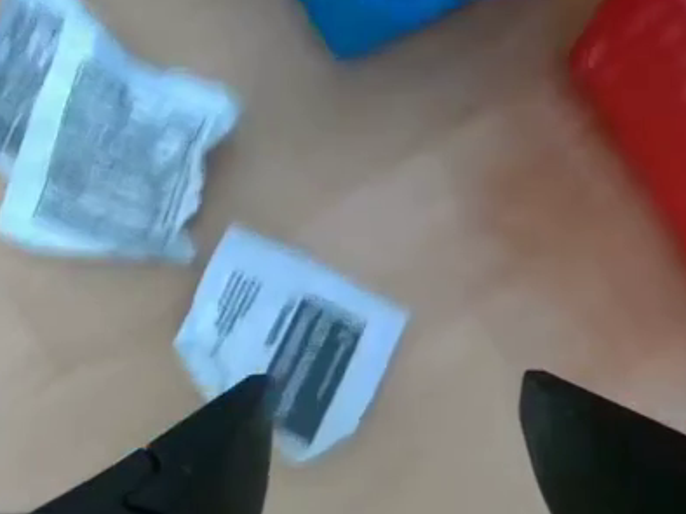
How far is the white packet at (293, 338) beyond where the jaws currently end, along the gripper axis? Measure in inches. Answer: About 1.6 in along the axis.
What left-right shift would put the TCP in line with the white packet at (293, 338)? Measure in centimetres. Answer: Looks like 2.3 cm left.
